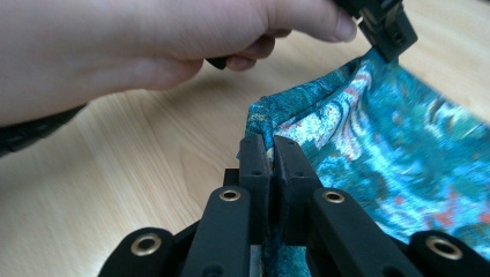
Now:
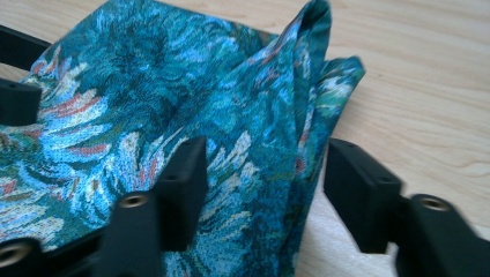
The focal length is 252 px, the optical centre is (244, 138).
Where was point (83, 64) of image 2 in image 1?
out of view
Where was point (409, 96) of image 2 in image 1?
out of view
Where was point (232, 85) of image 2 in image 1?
out of view
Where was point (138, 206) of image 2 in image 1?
on the gripper
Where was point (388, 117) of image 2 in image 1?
out of view
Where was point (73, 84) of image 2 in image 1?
out of view
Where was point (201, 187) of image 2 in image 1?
on the gripper
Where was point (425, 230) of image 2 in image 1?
on the gripper
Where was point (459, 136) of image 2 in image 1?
out of view
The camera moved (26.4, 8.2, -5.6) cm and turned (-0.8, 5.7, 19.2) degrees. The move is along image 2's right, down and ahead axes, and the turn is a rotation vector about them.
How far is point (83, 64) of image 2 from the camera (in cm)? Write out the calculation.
Same point in image 1: out of view, so can't triangulate
Depth ≈ 15.3 cm
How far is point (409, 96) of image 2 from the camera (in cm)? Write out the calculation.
Same point in image 1: out of view, so can't triangulate
Depth ≈ 17.2 cm
